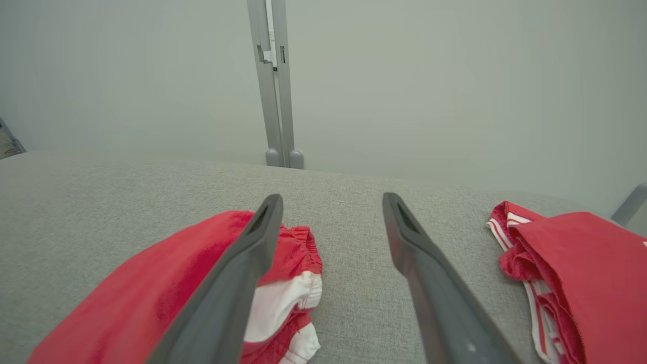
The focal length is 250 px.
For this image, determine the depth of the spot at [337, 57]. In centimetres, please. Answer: 55.7
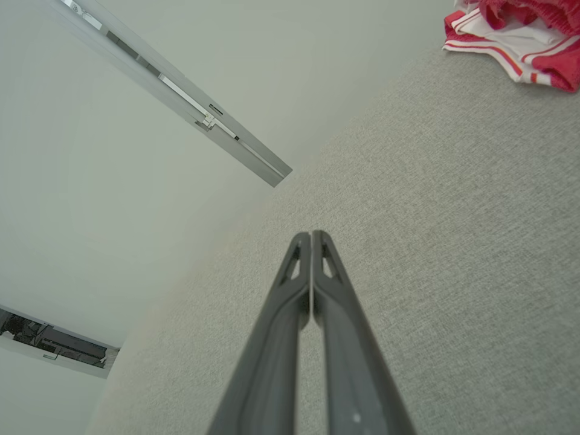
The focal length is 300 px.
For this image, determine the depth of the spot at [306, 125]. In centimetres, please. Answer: 74.3
